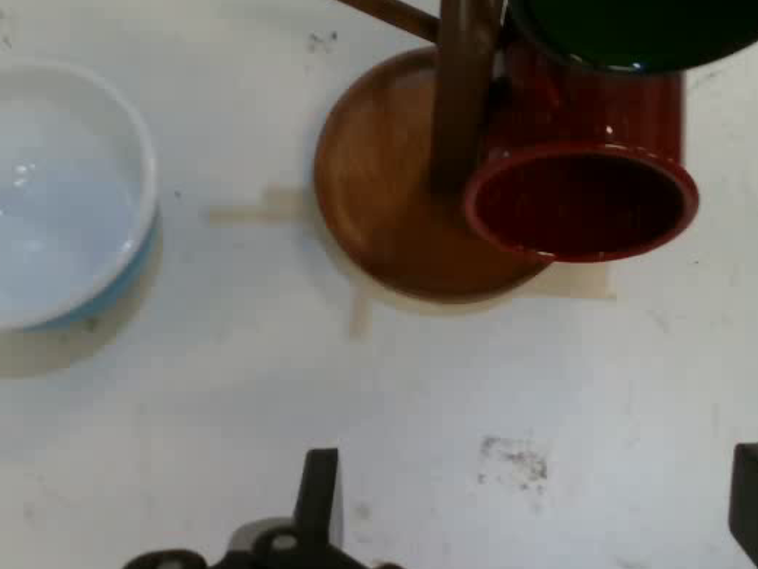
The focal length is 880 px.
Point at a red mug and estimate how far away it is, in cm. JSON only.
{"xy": [584, 182], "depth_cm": 43.6}
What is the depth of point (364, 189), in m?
0.47
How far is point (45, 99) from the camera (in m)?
0.46
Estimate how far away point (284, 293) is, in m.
0.48
